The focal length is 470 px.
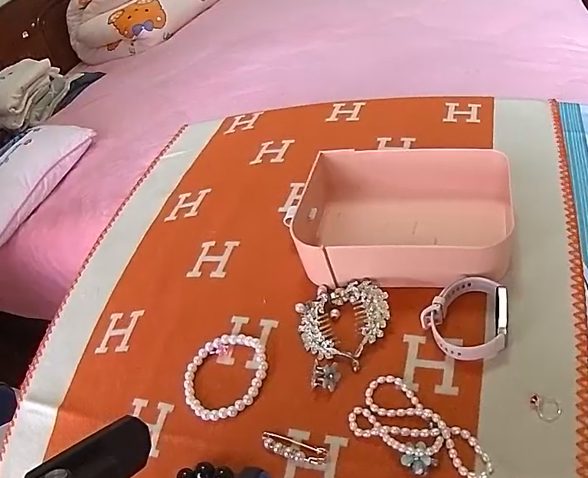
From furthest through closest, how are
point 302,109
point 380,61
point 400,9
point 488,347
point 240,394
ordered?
point 400,9, point 380,61, point 302,109, point 240,394, point 488,347

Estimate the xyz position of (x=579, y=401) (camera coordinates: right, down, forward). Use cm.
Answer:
(18.7, 10.4, 25.5)

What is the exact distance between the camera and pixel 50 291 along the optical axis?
3.290ft

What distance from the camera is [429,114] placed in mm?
555

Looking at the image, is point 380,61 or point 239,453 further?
point 380,61

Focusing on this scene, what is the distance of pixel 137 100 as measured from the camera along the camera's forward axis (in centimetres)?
130.8

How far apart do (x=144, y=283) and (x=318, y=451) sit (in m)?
0.272

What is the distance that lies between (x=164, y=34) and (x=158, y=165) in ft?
4.673

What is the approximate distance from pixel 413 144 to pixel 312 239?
180mm

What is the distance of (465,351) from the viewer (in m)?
0.295

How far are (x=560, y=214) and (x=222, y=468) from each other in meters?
0.357

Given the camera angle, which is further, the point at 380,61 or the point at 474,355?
the point at 380,61

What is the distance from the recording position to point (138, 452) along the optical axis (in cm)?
14.3

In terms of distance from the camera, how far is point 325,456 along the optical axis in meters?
0.288

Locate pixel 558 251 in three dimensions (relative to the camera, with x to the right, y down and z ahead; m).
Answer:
(0.219, 0.003, 0.351)

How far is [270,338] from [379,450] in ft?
0.433

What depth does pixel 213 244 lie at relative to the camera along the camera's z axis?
48.3 centimetres

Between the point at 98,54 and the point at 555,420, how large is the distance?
218.4 centimetres

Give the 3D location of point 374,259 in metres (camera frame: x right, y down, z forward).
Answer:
(0.061, 0.016, 0.355)

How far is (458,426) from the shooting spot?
27.3 cm

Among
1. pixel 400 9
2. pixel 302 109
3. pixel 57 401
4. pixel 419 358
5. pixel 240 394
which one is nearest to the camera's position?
pixel 419 358

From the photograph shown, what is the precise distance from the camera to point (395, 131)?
0.542 metres

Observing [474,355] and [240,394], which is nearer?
[474,355]
